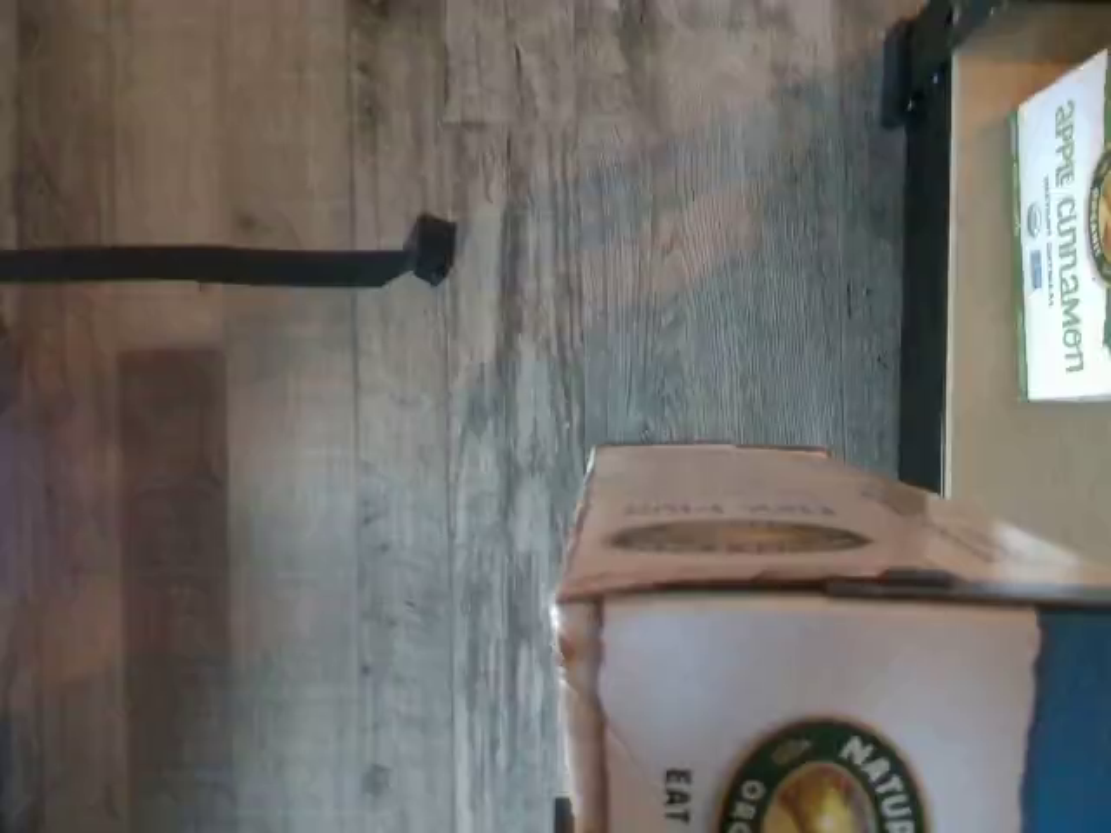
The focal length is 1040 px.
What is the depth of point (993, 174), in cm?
45.2
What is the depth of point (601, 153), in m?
0.535
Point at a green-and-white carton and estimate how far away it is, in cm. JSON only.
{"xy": [1059, 131], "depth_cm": 40.6}
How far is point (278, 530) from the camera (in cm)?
53.8
